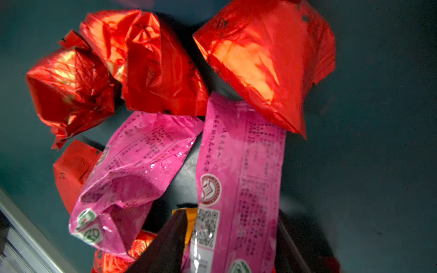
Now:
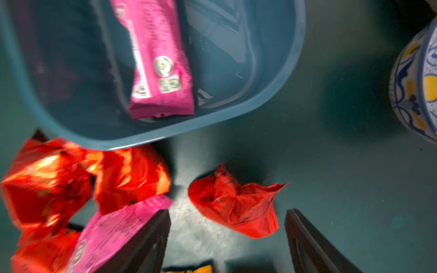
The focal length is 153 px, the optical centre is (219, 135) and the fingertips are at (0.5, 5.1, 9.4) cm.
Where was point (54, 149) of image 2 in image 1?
[71, 45]
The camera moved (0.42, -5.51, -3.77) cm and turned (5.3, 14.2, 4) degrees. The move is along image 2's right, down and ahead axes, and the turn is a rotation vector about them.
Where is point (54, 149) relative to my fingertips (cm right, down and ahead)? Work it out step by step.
Same point in image 1: (71, 45)
Lens distortion: small
Corrected for the turn = (71, 45) rotated by (-5.3, -14.2, -4) degrees = (-23, 50)
Parallax in y = 50 - 149 = -99 px
Pixels from centre = 50 - 135 = -85 px
Depth = (focal length × move down - pixels from centre × move ahead) / parallax = (153 × (-5.51) - (-85) × (-3.77)) / (-99) = (-843.03 - 320.45) / (-99) = -1163.48 / (-99) = 11.8 cm
Right of the camera = (x - centre x) × depth / focal length = (54 - 219) × 11.8 / 153 = -12.7 cm
Down from the camera = (y - centre y) × depth / focal length = (149 - 135) × 11.8 / 153 = 1.1 cm
Offset = (right, down, depth) - fingertips = (-12.7, 1.1, 11.8) - (0.5, 5.1, 9.4) = (-13.2, -4.0, 2.4) cm
Would the fingertips close on that exact spot? no
